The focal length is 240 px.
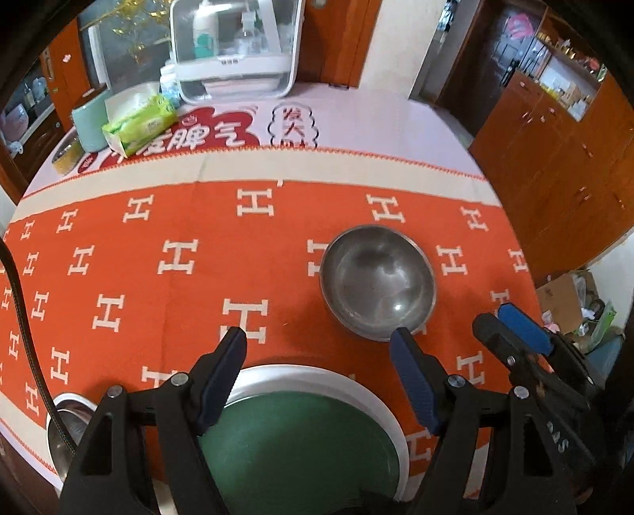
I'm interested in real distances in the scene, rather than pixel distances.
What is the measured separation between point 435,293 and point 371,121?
0.397 m

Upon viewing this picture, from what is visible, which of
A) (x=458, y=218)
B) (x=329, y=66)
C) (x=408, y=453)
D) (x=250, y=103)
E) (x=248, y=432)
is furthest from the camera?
(x=329, y=66)

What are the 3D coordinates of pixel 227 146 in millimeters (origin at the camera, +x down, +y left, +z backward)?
(-196, 142, -339)

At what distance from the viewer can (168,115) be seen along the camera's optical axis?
1.072 ft

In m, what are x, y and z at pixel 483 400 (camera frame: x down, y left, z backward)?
(0.050, -0.064, -0.067)

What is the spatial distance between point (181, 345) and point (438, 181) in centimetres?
44.7

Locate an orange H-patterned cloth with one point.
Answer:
(159,246)

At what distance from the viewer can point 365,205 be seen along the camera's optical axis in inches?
12.42

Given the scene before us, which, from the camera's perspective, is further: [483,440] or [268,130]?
[268,130]

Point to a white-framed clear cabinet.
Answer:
[238, 52]

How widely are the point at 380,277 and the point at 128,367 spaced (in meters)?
0.284

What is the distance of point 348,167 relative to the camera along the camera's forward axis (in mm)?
347

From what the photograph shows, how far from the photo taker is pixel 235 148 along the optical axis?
33.8 centimetres

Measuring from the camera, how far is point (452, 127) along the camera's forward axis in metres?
2.055

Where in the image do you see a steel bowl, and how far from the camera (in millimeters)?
(379,281), 235 millimeters

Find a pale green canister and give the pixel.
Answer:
(89, 121)

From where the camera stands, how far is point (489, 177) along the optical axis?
1.502 metres

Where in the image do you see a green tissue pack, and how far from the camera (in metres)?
(139,125), 0.288 metres

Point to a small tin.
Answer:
[67,157]

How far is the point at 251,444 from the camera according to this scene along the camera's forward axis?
14.9cm

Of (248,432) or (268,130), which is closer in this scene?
(248,432)

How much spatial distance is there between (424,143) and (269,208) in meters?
0.368

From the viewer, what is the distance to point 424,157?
396mm
